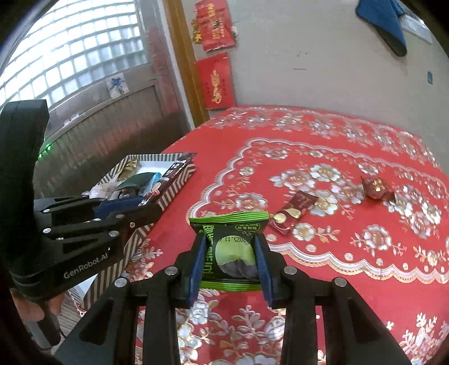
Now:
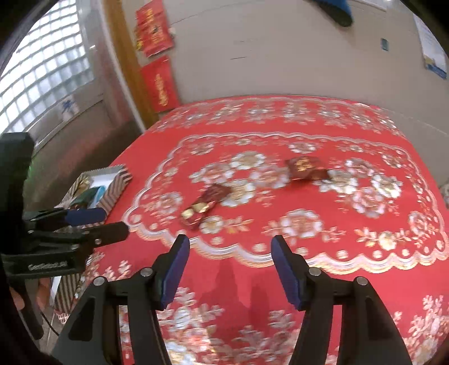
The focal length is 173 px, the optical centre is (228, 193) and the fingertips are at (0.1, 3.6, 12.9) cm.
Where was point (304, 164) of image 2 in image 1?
[379, 185]
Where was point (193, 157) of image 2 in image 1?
[268, 160]
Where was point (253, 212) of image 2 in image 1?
[339, 224]
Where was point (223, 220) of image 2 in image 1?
[314, 229]
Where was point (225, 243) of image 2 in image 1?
[319, 251]
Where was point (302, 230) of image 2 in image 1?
[378, 243]
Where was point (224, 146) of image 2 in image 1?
[298, 155]
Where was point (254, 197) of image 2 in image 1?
[338, 209]
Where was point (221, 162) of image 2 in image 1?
[300, 171]
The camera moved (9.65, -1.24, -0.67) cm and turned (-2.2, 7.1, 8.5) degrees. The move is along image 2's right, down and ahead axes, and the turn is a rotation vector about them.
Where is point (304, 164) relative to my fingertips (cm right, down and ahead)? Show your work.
Match in image 1: (379, 185)
Lens distortion: too large to triangulate
Estimated depth ≈ 22.3 cm
Right of the camera ≈ 10.6 cm
Down from the camera ≈ -4.1 cm
Offset = (right, down, depth) − fingertips = (10.6, -4.1, 22.3) − (0.1, 3.6, 12.9) = (10.5, -7.7, 9.4) cm
Between the fingers? no
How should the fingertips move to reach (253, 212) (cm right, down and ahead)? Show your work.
Match in image 1: (339, 224)
Lens distortion: too large to triangulate
Estimated depth ≈ 21.9 cm
Right of the camera = (x − centre x) × depth ÷ focal length = (253 − 228) × 21.9 ÷ 173 = 3.2 cm
Down from the camera = (y − centre y) × depth ÷ focal length = (212 − 193) × 21.9 ÷ 173 = 2.4 cm
Offset = (right, down, depth) − fingertips = (3.2, 2.4, 21.9) − (0.1, 3.6, 12.9) = (3.1, -1.2, 9.0) cm
Between the fingers? no
